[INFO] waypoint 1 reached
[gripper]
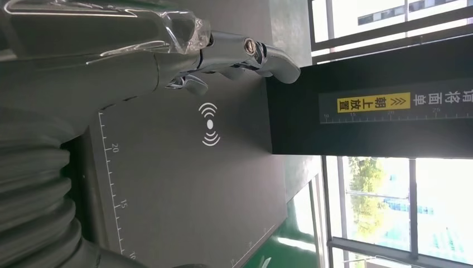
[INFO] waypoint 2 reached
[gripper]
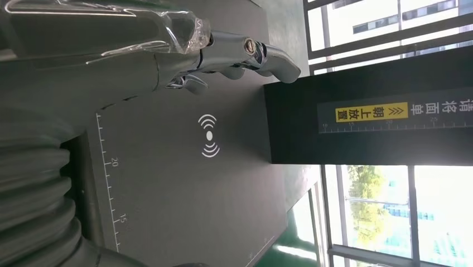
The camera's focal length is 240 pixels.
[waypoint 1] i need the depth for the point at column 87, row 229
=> 178 mm.
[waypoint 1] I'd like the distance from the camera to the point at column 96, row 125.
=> 183 mm.
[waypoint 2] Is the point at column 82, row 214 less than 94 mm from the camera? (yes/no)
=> No.
